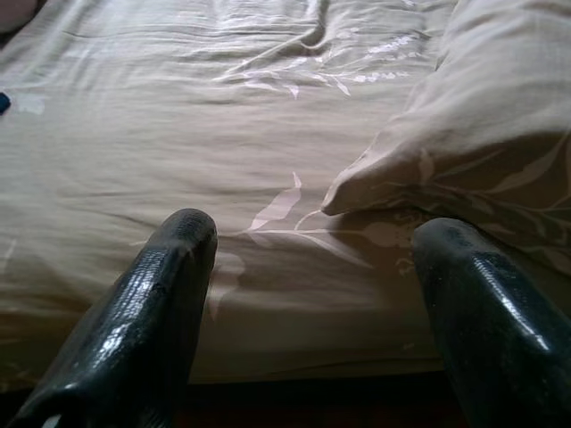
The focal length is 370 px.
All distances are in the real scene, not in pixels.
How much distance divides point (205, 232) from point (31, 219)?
28.5 centimetres

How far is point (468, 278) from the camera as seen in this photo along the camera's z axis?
0.235ft

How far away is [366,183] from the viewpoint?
26.9cm

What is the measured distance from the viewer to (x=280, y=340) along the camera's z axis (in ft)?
1.016

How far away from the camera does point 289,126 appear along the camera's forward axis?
36.4 centimetres

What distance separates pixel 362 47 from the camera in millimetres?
448

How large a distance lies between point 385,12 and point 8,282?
0.533 meters

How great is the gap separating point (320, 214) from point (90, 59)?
1.143ft

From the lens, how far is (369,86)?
1.327 ft

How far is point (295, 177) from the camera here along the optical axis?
0.325 m

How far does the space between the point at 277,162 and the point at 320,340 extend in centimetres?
16.4

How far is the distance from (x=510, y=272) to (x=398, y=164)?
0.634 ft

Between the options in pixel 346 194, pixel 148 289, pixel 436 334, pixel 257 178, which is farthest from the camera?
pixel 257 178

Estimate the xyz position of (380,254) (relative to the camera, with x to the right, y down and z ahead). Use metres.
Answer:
(0.074, 0.032, 0.290)

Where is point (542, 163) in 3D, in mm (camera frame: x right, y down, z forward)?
(162, -33, 227)

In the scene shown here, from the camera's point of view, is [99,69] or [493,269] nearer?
[493,269]

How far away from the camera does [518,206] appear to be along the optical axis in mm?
248

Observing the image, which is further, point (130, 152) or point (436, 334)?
point (130, 152)

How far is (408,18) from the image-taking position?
1.601 feet

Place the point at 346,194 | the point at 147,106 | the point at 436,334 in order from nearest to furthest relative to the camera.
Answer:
the point at 436,334 < the point at 346,194 < the point at 147,106

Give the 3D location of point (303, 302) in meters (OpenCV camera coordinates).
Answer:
(0.012, 0.071, 0.291)

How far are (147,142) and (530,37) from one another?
1.099ft
